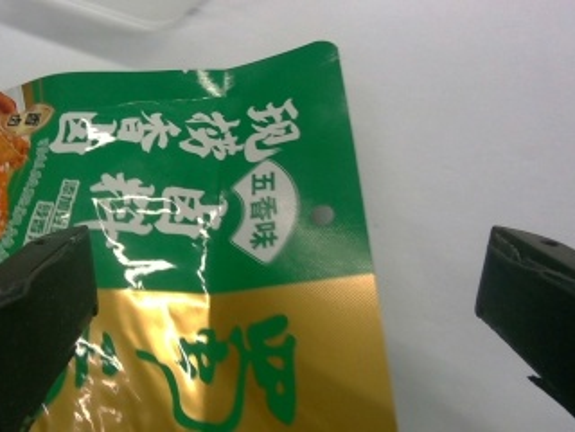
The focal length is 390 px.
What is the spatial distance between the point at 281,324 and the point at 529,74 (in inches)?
7.22

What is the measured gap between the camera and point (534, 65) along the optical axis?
0.689 ft

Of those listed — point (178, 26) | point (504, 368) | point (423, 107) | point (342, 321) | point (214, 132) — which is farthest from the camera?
point (178, 26)

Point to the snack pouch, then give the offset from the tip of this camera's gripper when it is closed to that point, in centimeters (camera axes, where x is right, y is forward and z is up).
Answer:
(212, 270), offset (-2.3, 1.8, -1.2)

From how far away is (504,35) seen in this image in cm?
22.2

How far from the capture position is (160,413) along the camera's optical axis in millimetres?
110

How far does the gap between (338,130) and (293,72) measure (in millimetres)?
37

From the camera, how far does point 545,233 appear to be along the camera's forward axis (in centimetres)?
16.0

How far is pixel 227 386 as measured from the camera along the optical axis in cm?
11.3

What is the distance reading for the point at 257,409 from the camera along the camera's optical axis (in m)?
0.107

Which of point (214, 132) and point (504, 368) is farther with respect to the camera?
point (214, 132)

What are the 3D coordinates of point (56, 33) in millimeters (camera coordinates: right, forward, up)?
(-140, 223, 111)

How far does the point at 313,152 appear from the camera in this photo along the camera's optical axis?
0.142m

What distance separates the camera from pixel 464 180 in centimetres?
17.1

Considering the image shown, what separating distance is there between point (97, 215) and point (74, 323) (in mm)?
67

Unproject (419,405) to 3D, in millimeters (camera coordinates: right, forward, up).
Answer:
(41, 127, -60)

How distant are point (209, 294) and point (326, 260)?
4.0 centimetres

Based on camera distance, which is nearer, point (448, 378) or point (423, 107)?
point (448, 378)
